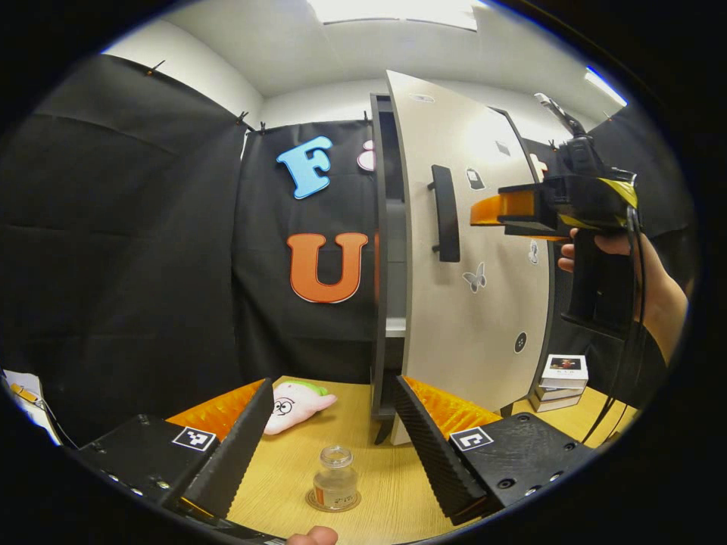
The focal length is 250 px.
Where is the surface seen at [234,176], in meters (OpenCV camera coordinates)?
(-0.529, -0.461, 0.835)

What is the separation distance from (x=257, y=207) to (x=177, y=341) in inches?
26.57

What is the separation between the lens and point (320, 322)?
2.849 feet

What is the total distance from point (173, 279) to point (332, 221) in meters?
0.637

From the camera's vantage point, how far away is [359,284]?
0.864m

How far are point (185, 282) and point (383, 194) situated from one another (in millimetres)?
724

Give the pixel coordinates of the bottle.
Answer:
(334, 478)

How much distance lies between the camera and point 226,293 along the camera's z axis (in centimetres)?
82.0

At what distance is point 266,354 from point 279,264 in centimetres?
43.0

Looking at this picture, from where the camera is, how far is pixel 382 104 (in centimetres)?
44.9

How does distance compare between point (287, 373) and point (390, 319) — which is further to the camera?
point (287, 373)

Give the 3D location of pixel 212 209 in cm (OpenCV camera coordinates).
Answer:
(-56.4, -27.6, 75.8)

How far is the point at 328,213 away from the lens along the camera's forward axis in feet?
2.985

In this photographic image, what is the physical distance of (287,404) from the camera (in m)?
0.476

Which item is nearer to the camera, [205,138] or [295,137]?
[205,138]

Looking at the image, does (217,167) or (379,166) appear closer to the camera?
(379,166)

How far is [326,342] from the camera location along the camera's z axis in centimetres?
86.3

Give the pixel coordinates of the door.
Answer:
(475, 250)

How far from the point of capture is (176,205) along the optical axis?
625mm
